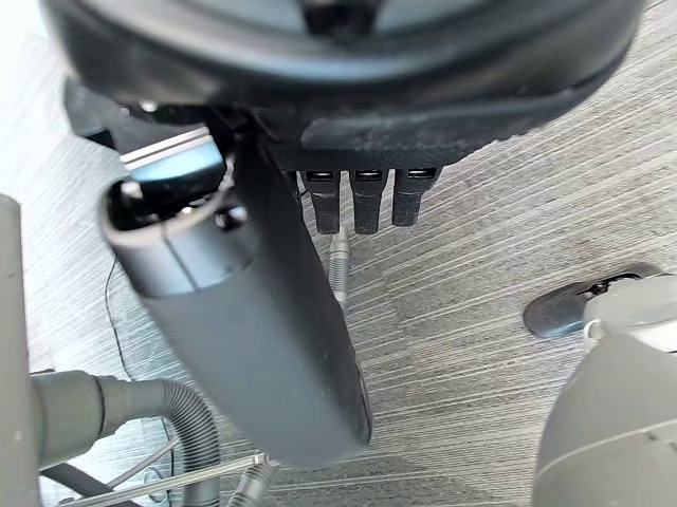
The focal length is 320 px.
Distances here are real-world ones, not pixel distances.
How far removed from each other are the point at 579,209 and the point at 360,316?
1.519 feet

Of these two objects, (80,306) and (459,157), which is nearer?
(459,157)

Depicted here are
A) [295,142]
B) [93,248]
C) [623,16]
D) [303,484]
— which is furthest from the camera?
[93,248]

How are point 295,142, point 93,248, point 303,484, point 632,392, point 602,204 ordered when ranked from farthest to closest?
1. point 93,248
2. point 303,484
3. point 602,204
4. point 632,392
5. point 295,142

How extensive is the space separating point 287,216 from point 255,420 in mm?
45

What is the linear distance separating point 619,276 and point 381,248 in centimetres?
41.5

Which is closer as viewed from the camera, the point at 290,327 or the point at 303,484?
the point at 290,327

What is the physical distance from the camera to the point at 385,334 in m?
0.70

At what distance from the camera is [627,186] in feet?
1.69

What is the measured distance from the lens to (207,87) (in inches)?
1.84

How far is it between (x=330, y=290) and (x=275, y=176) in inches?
1.18

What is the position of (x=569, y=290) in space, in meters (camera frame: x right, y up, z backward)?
(0.371, -0.055, -0.524)

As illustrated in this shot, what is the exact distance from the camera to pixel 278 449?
0.07 metres

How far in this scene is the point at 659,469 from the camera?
101mm

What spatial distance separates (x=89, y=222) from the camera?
1.23 m

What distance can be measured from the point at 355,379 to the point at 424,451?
684 mm

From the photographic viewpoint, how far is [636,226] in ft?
1.66

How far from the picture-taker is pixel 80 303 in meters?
1.23

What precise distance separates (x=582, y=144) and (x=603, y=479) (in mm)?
611

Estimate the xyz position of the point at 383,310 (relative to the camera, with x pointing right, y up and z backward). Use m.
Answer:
(0.089, -0.117, -0.707)

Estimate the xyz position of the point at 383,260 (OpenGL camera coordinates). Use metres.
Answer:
(0.090, -0.007, -0.715)

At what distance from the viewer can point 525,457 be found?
1.839 feet

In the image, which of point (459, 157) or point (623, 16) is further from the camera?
point (459, 157)
